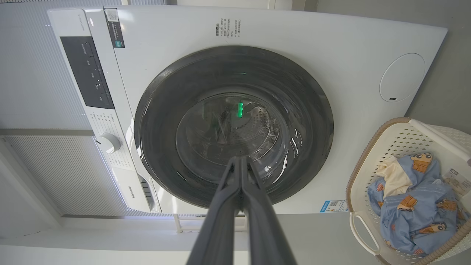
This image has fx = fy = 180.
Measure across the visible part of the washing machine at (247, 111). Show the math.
Physical span: about 74.6 cm
Edges: (83, 107), (403, 115)
Apparent span = sqrt((403 - 83)^2 + (115 - 107)^2) = 320 px
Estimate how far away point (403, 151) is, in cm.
39.0
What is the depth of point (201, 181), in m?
0.52
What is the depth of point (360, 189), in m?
0.46
